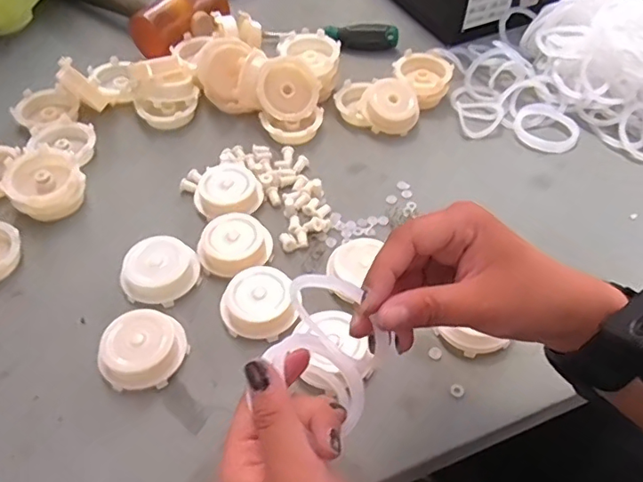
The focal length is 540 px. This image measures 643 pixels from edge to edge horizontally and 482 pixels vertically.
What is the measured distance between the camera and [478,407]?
1.157 feet

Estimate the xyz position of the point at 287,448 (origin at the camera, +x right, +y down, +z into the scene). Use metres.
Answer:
(-0.015, 0.091, 0.231)

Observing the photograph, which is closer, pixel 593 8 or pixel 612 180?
pixel 612 180

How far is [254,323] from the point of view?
382 mm

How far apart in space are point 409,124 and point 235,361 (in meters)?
0.296

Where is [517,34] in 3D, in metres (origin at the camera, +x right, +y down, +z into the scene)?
(0.239, -0.251, 0.660)

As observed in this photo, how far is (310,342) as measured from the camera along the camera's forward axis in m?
0.295

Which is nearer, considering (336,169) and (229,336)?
(229,336)

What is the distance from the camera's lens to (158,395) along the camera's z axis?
363mm

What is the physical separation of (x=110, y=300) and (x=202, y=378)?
99mm

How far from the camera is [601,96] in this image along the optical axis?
0.526 metres

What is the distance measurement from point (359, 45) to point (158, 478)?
49.0 centimetres

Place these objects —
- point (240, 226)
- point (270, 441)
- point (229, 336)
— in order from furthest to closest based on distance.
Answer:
point (240, 226)
point (229, 336)
point (270, 441)

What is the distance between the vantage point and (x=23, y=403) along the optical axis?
0.362 metres

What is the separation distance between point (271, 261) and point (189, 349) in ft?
0.316

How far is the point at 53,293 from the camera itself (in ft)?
1.363

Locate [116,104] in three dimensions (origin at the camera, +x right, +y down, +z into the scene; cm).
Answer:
(-20.4, -13.6, 56.2)

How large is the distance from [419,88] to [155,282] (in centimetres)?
32.4

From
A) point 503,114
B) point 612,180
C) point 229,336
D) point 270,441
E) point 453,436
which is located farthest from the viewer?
point 503,114

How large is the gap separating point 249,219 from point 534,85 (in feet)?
1.117

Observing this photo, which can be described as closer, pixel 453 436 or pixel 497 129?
pixel 453 436

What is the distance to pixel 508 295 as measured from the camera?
0.254 m

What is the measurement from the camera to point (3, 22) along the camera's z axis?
60.8cm
